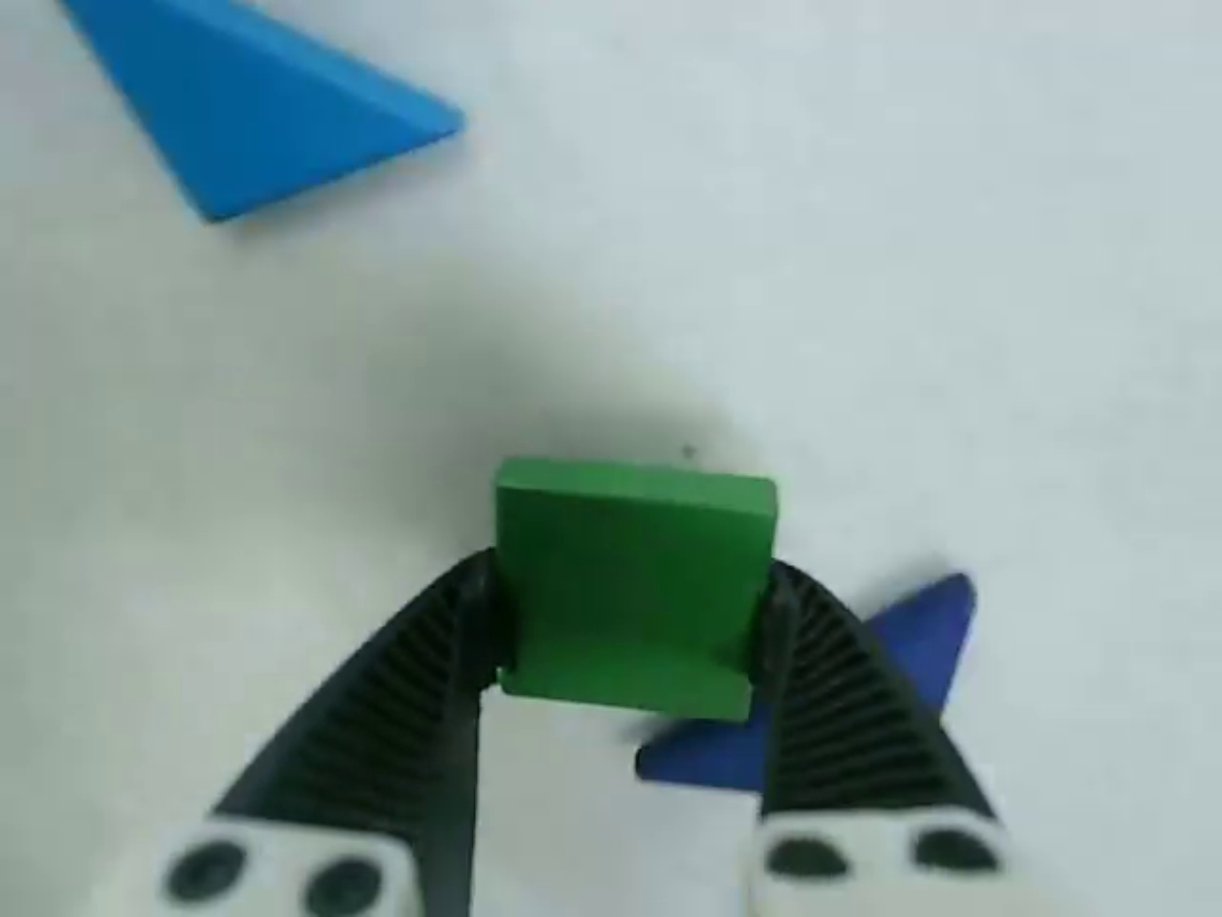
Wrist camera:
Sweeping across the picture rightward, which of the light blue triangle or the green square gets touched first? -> the light blue triangle
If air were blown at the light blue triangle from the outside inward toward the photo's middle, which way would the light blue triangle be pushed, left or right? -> right
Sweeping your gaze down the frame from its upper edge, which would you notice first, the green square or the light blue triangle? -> the light blue triangle
